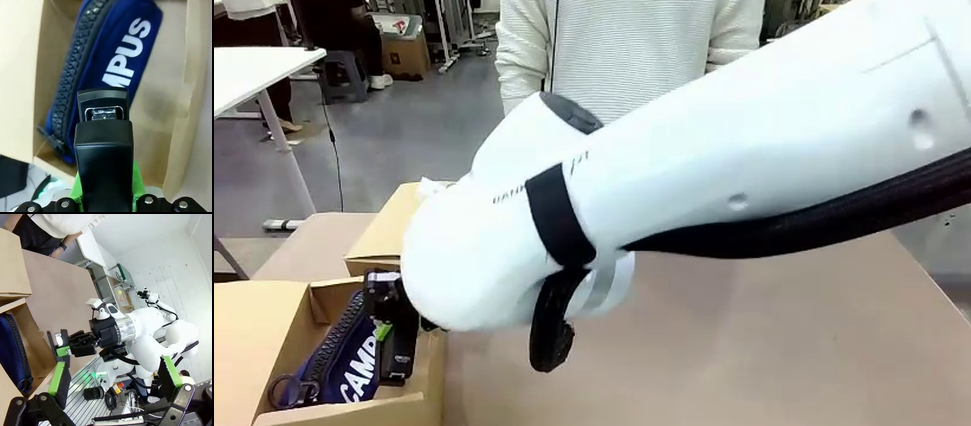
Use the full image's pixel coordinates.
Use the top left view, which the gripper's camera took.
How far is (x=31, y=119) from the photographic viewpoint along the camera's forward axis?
0.892 feet

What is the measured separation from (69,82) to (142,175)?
16.2cm

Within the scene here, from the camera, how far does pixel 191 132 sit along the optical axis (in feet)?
0.704

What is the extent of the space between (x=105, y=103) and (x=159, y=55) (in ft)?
0.510

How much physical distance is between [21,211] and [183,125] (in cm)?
13.9

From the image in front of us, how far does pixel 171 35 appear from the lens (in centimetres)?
24.6

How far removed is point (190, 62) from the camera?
164 mm

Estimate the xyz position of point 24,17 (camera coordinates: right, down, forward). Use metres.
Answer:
(-0.108, -0.121, 0.259)

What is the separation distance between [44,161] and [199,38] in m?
0.226

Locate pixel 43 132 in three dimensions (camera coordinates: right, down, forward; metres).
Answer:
(-0.077, 0.032, 0.257)

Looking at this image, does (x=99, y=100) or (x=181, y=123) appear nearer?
(x=99, y=100)

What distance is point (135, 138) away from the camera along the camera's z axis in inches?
11.20

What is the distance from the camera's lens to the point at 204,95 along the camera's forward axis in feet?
0.755

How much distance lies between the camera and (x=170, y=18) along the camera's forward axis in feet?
0.796

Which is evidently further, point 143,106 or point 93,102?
point 143,106

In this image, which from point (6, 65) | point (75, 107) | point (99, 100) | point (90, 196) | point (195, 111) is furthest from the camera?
point (6, 65)

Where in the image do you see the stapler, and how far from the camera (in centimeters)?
(103, 153), 9.6 centimeters

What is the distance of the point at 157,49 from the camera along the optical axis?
0.258 m
